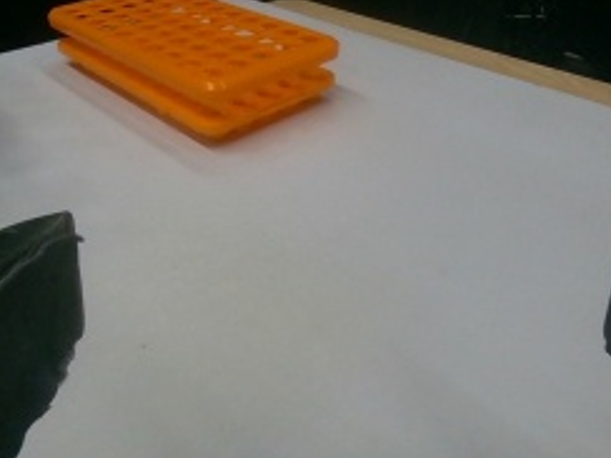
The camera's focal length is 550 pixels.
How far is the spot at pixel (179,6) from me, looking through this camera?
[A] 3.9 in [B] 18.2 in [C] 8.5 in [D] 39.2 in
B
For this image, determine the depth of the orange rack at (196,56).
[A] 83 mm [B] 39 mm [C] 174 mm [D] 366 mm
D
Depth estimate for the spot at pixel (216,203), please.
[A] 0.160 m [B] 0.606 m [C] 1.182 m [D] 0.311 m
D
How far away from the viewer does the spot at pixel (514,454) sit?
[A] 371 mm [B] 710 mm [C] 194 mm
C
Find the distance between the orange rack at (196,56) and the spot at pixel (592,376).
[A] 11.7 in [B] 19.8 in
A
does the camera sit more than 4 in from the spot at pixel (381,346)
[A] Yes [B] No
A
